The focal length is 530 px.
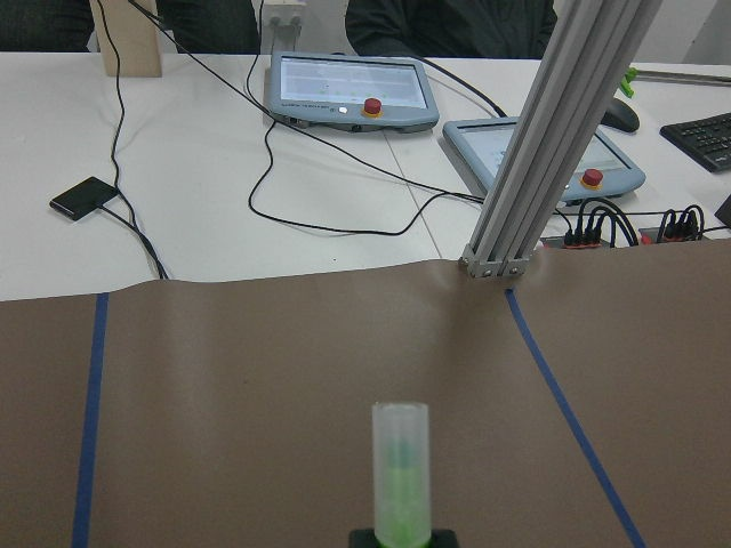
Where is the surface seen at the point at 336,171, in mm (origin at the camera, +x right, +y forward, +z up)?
(-47, 844, 166)

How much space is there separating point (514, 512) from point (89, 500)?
0.316m

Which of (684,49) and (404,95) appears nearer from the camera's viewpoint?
(404,95)

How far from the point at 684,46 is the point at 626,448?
211.3cm

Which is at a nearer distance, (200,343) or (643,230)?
(200,343)

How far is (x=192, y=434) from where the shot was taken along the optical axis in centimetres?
41.9

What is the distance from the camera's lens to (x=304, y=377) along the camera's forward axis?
0.467m

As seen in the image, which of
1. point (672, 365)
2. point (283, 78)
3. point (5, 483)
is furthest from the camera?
point (283, 78)

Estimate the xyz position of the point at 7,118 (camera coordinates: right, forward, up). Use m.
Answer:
(-0.556, 0.819, 0.246)

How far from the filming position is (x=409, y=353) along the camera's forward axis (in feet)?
1.639

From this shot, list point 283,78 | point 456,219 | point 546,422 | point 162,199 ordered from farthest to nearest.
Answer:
point 283,78 → point 456,219 → point 162,199 → point 546,422

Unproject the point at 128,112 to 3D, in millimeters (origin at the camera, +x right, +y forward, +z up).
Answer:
(-391, 873, 270)

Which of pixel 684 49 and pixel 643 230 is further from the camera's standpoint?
pixel 684 49

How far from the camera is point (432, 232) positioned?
30.59 inches

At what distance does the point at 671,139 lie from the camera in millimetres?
1053

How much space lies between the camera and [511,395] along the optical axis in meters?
0.483

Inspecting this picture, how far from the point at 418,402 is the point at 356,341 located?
81 millimetres

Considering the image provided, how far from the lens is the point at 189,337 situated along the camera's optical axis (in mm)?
477

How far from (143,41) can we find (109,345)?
2.175ft

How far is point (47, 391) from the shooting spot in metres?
0.426

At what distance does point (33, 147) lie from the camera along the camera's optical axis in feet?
2.563

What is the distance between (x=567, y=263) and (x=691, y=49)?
1.924 metres

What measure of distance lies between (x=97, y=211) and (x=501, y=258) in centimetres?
53.1
